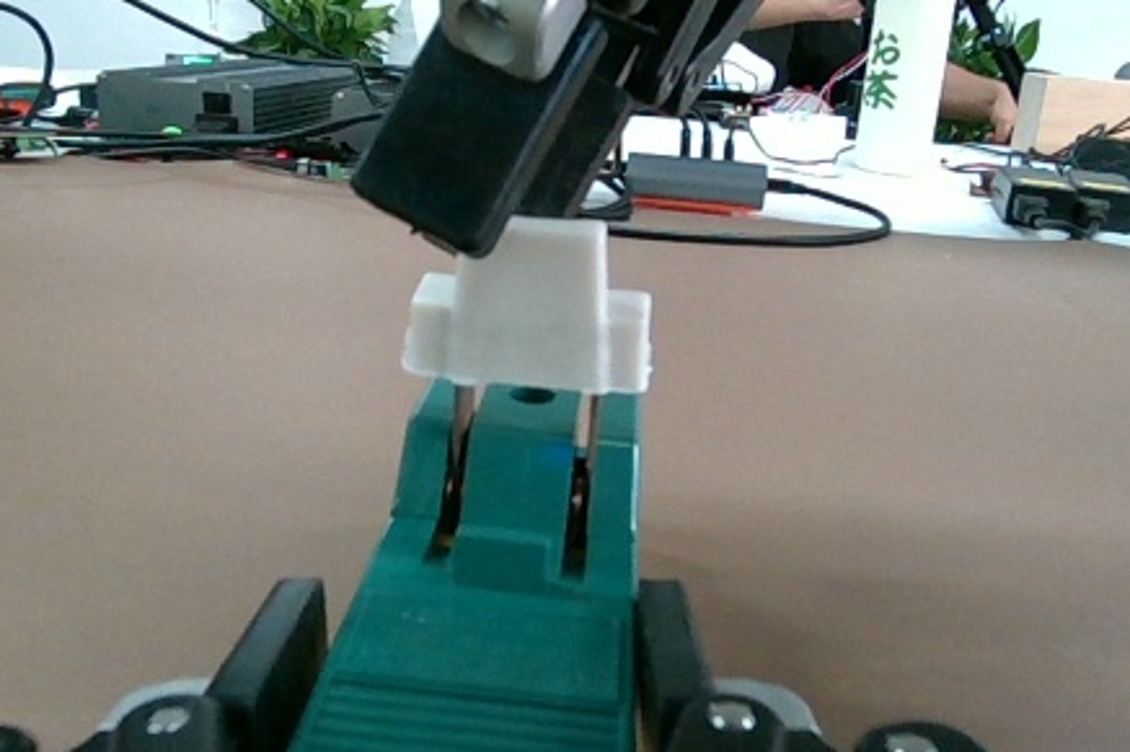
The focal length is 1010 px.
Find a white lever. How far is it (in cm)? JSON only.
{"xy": [526, 311], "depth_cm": 17.2}
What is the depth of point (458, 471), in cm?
17.6
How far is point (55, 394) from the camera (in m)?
0.296
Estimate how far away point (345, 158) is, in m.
0.674
